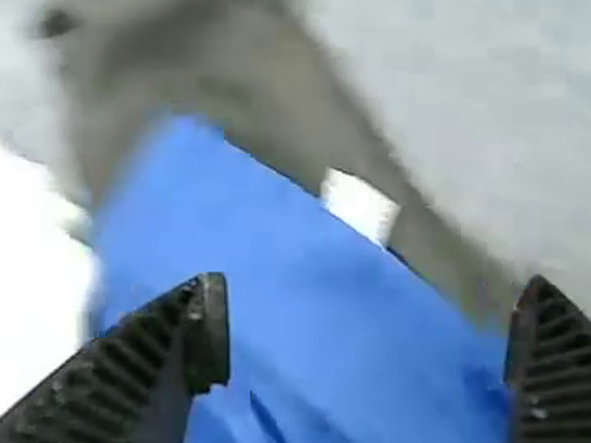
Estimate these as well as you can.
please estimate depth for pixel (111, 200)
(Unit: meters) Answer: about 0.323 m
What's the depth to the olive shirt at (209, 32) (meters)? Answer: about 0.344 m
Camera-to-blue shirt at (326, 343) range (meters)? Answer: about 0.301 m
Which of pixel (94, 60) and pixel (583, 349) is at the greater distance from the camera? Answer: pixel (94, 60)
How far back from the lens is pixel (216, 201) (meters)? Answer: about 0.317 m
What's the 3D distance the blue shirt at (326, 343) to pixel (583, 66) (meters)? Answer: about 0.178 m
